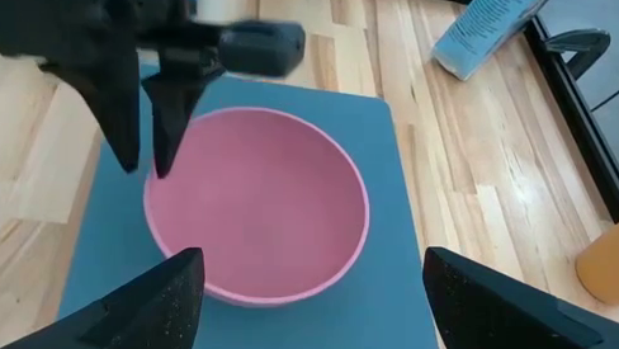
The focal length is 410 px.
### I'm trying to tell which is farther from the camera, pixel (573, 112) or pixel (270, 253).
Pixel (573, 112).

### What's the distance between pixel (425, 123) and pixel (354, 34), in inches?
Around 5.8 inches.

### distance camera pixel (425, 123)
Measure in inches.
Around 18.1 inches.

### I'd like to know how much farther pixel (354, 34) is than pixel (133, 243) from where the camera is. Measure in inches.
Around 8.5 inches.

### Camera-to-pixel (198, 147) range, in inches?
Around 11.7 inches.

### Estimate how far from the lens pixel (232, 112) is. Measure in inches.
Around 11.9 inches.

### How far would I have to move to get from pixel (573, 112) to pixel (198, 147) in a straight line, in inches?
Around 18.0 inches.

